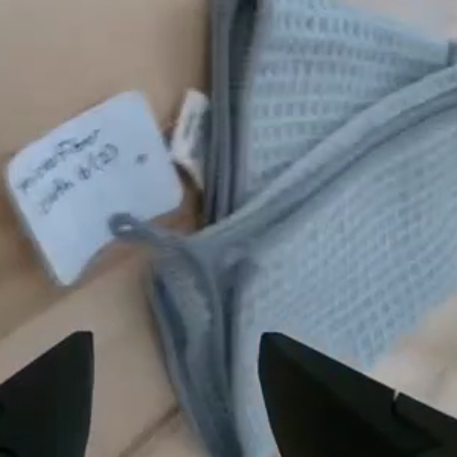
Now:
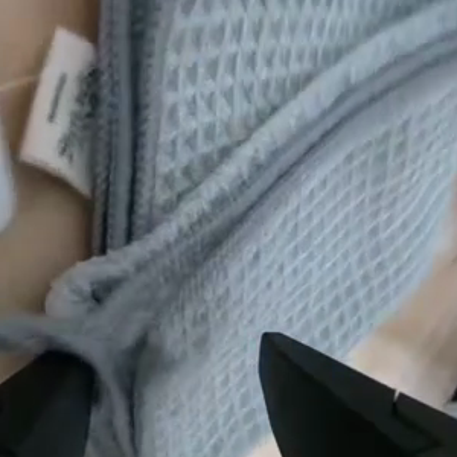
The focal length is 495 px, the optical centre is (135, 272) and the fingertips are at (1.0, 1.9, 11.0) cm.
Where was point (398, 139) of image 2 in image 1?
[415, 165]
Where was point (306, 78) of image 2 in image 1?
[341, 122]
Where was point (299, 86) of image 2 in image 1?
[336, 126]
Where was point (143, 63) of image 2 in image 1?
[238, 106]
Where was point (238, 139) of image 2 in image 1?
[296, 157]
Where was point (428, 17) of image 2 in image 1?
[427, 83]
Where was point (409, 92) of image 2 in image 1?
[418, 132]
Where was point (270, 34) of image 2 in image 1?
[314, 92]
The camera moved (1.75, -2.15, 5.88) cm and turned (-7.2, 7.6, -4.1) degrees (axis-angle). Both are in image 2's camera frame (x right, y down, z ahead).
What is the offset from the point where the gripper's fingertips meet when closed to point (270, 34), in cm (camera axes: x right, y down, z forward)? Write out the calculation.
Same point in image 1: (314, 92)
Lens distortion: small
Corrected for the turn = (314, 92) rotated by (7.2, -7.6, 4.1) degrees = (265, 38)
Disparity in x = 265 - 270 = -5 px, too small to triangulate
Estimated depth ~ 11.4 cm
Right of the camera = (x - centre x) * depth / focal length = (270 - 135) * 11.4 / 495 = 3.1 cm
Down from the camera = (y - centre y) * depth / focal length = (34 - 272) * 11.4 / 495 = -5.5 cm
From the fingertips = (right, down, depth) - fingertips = (3.1, -5.5, 11.4) - (1.0, 1.9, 11.0) = (2.1, -7.4, 0.4) cm
Between the fingers? no
